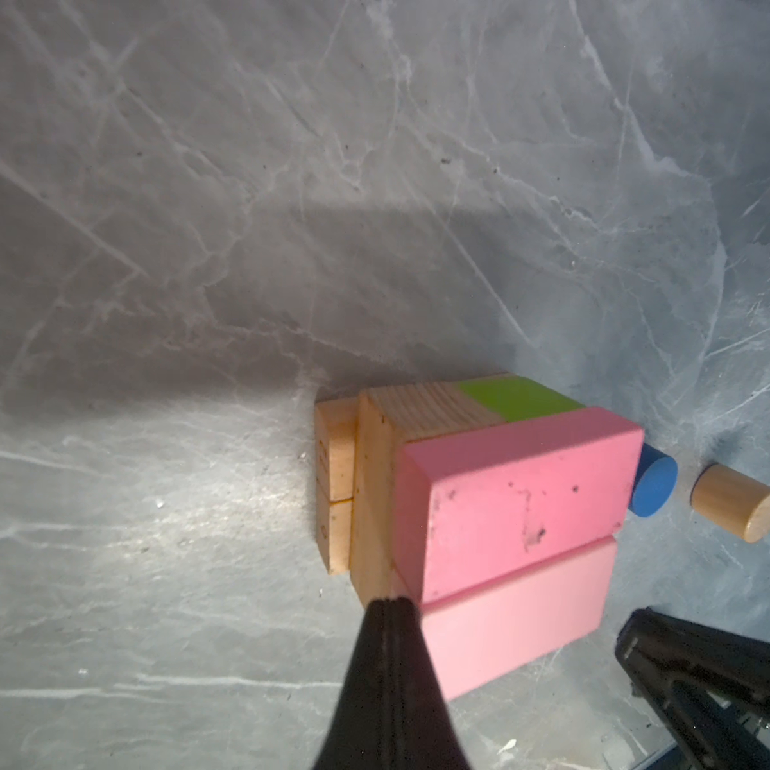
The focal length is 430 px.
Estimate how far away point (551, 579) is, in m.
0.11
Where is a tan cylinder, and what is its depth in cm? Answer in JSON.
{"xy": [733, 498], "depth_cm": 23.1}
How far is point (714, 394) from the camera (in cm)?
22.8
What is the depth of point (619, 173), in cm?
15.5
